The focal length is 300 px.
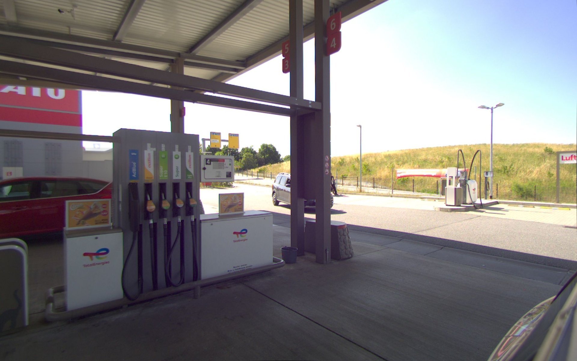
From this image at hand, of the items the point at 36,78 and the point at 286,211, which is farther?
the point at 286,211

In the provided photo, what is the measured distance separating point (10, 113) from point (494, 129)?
32.8 m

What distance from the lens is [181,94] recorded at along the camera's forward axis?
4315 millimetres

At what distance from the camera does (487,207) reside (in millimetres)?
13366

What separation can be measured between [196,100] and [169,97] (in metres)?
0.40

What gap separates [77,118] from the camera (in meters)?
25.1

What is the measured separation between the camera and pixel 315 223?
967cm

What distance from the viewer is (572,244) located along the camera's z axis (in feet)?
22.2

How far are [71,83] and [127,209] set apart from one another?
1.65m

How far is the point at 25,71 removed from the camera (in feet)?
10.6

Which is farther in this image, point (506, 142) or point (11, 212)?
point (506, 142)

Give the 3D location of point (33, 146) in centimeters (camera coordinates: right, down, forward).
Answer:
(-1966, -231, 2333)

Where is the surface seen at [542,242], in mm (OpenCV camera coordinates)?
(6000, 1462, 6936)

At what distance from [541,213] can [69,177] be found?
14.9 meters

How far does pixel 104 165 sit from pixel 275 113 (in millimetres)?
3018

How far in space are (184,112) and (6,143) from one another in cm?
2112

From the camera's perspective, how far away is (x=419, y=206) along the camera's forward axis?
1413 centimetres

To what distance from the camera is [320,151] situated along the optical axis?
5.21 m

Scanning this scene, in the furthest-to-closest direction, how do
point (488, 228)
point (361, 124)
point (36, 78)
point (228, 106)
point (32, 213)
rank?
point (361, 124)
point (488, 228)
point (32, 213)
point (228, 106)
point (36, 78)

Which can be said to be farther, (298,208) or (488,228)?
(488,228)

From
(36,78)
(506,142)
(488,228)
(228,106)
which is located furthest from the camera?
(506,142)

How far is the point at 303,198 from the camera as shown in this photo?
5.77 metres

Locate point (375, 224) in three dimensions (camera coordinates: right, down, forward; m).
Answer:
(2.80, 1.42, 9.22)
